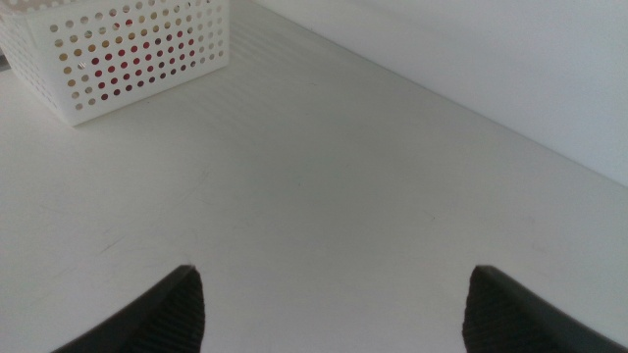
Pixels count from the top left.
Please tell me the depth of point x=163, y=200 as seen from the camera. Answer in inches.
18.2 in.

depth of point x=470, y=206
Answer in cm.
48.4 cm.

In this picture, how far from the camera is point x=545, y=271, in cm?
42.7 cm.

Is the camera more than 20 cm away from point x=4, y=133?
Yes.

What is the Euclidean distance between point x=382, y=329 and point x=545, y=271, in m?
0.177 m.

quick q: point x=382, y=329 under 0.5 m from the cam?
Yes.

